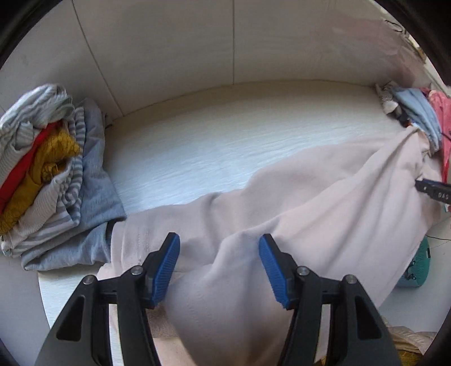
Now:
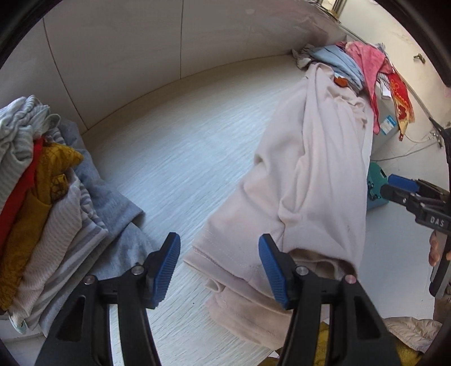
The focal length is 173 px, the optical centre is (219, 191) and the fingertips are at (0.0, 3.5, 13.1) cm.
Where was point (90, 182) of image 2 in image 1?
[88, 173]
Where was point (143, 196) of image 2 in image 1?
[132, 202]
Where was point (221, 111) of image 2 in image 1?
[257, 133]
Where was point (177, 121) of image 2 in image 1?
[201, 133]
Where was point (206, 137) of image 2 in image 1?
[223, 160]
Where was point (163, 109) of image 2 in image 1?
[196, 115]
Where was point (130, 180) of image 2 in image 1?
[129, 182]
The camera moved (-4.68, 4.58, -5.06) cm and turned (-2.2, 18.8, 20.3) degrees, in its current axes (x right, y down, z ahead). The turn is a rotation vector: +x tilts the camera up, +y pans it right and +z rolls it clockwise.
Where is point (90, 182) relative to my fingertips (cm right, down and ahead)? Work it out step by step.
Same point in image 1: (88, 173)
Lens distortion: too large to triangulate
Estimated depth ≈ 16.7 cm
Right of the camera ≈ -15.7 cm
Down from the camera ≈ -1.0 cm
Offset = (right, down, depth) − fingertips = (-15.7, -1.0, 16.7) − (0.0, 3.5, 13.1) = (-15.7, -4.5, 3.6) cm
Between the fingers? no
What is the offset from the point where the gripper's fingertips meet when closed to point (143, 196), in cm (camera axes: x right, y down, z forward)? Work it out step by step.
Same point in image 1: (132, 202)
Lens distortion: small
Corrected for the turn = (132, 202) rotated by (2.2, -18.8, -20.3) degrees = (57, 246)
Shift in x = 57 − 143 = -86 px
Pixels from centre = 57 − 219 = -162 px
Depth = (focal length × move right − pixels from centre × move ahead) / shift = (173 × (-4.68) − (-162) × (-5.06)) / (-86) = (-809.64 − 819.72) / (-86) = -1629.36 / (-86) = 18.9 cm
Right of the camera ≈ -9.0 cm
Down from the camera ≈ 0.6 cm
Offset = (right, down, depth) − fingertips = (-9.0, 0.6, 18.9) − (0.0, 3.5, 13.1) = (-9.0, -2.9, 5.8) cm
Between the fingers? no
